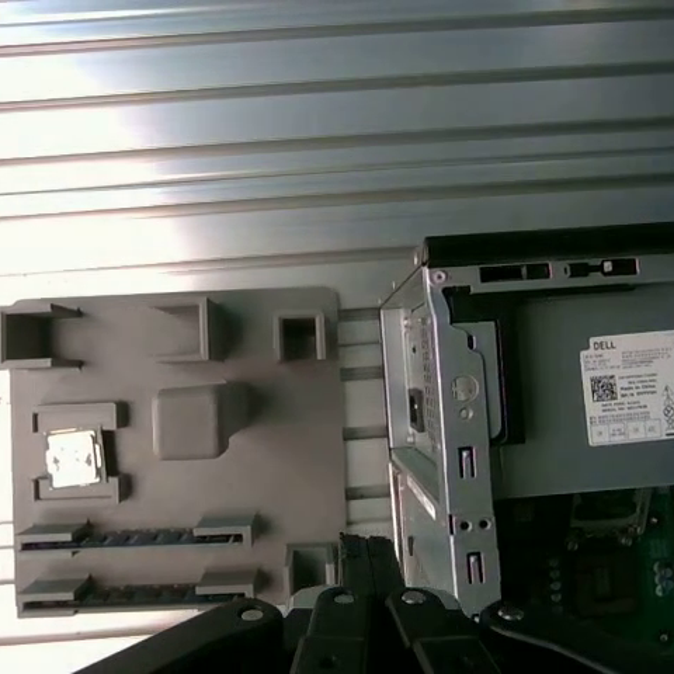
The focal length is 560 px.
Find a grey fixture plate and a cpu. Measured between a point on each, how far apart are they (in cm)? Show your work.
Grey fixture plate: pixel (261, 462), depth ≈ 36.7 cm
Cpu: pixel (75, 457), depth ≈ 35.1 cm
Gap in the image plane ≈ 11.7 cm
Depth gap = 36.7 − 35.1 = 1.6 cm
Straight-line distance = √(gap in the image plane² + depth gap²) = √(11.7² + 1.6²) = 11.8 cm
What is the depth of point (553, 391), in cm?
21.7
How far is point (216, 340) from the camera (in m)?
0.35
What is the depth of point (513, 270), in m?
0.21
